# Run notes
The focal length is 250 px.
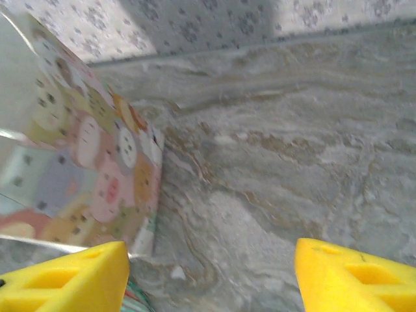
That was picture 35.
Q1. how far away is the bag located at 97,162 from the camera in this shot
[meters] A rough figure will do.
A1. About 0.25 m.

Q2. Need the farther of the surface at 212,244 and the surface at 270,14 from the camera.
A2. The surface at 270,14.

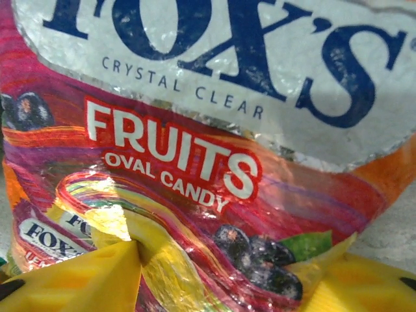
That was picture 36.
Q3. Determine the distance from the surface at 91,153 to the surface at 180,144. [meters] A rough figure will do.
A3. About 0.03 m.

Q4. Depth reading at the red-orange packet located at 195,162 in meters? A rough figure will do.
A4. About 0.06 m.

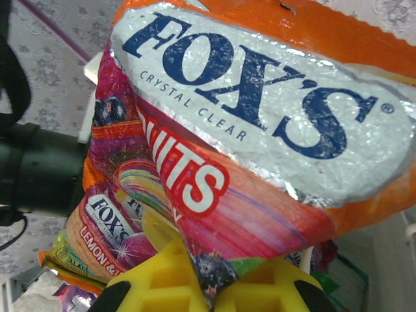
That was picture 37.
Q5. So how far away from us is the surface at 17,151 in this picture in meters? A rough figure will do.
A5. About 0.15 m.

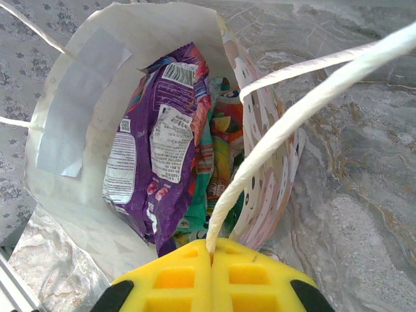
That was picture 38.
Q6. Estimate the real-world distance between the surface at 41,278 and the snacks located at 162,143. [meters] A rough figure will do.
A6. About 0.52 m.

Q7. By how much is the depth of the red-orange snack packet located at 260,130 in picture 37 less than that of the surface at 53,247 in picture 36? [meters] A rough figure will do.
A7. 0.03 m.

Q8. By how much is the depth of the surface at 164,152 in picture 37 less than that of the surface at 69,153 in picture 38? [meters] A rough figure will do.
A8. 0.17 m.

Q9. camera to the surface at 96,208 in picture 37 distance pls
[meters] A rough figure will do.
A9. About 0.11 m.

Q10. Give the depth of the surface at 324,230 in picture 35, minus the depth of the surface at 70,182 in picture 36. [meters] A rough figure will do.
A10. 0.26 m.

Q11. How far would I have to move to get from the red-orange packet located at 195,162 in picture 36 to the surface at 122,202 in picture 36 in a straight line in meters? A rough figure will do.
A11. About 0.03 m.

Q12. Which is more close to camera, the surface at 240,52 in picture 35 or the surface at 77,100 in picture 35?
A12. The surface at 77,100 in picture 35.

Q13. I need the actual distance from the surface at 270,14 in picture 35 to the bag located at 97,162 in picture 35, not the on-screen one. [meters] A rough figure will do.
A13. About 0.41 m.

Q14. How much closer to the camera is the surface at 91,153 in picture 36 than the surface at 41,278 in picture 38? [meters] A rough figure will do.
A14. 0.44 m.

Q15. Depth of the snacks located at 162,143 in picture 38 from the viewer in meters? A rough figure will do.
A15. About 0.19 m.

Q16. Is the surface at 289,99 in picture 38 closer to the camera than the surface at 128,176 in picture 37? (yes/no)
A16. No.

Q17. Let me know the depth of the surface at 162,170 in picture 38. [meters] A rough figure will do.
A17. About 0.19 m.

